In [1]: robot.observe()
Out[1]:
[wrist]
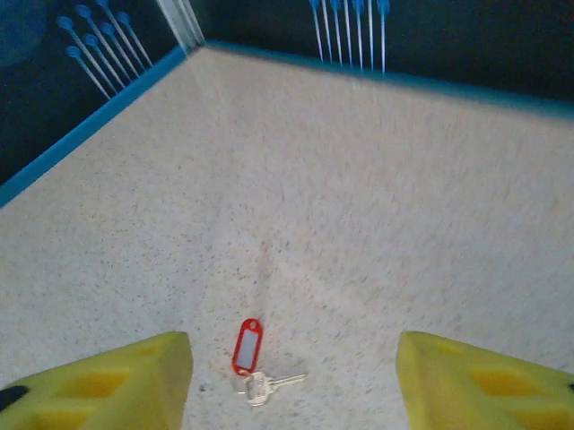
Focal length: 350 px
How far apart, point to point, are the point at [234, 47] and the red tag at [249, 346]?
56.7 centimetres.
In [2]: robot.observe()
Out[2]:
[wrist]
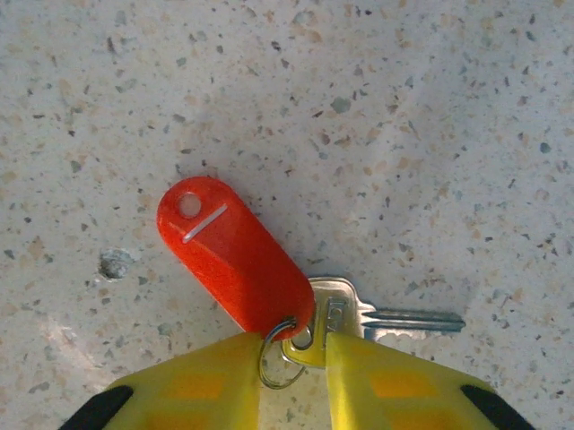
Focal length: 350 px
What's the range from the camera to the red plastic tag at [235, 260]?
8.6 centimetres.
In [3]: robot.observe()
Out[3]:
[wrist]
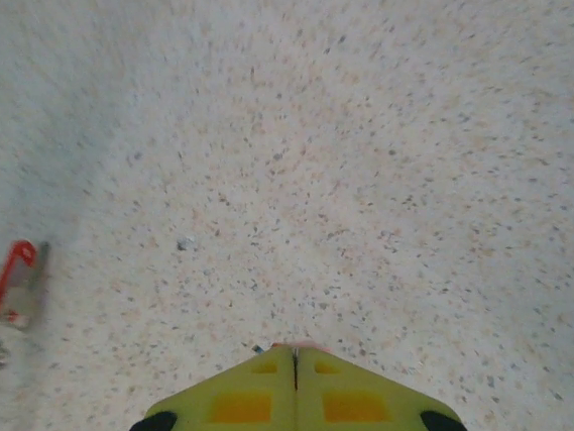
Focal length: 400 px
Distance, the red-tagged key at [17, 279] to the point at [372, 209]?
20.6 centimetres.
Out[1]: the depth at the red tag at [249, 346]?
31.0 centimetres.
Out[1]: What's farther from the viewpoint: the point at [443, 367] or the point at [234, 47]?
The point at [234, 47].
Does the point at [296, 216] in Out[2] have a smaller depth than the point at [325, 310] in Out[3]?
Yes.
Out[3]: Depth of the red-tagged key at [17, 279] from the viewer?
22.7 centimetres.
